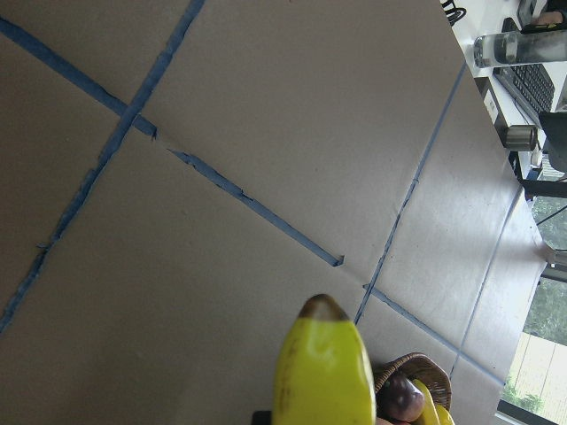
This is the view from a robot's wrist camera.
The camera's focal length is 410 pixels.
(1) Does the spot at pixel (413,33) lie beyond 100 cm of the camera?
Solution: no
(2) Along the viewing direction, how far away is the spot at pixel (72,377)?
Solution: 30.7 cm
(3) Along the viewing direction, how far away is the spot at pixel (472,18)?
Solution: 85.5 cm
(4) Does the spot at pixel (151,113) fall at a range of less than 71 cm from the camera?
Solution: yes
